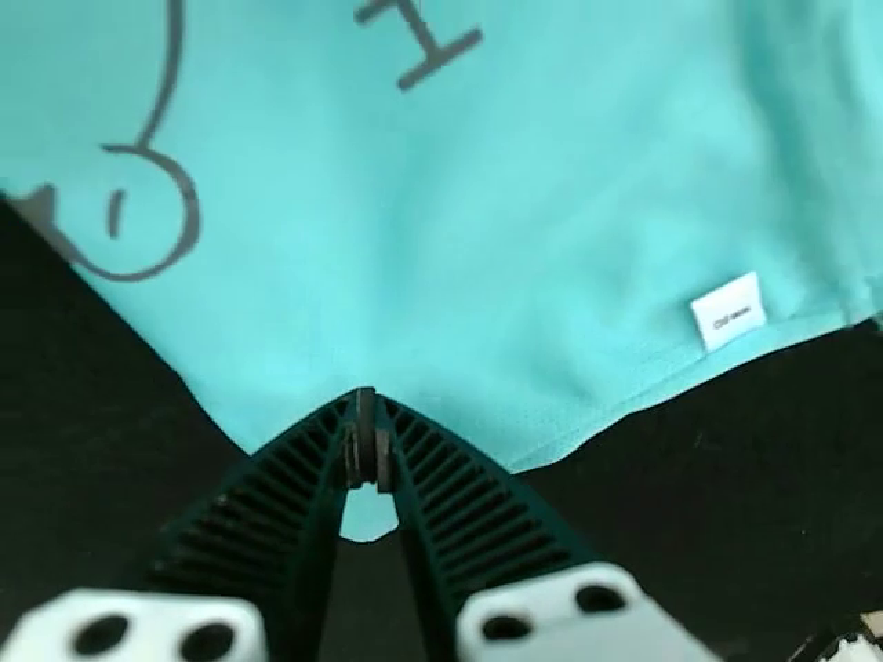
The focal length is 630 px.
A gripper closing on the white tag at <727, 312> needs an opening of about 0.6 inches.
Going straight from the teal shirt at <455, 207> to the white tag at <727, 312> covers 2.8 inches.
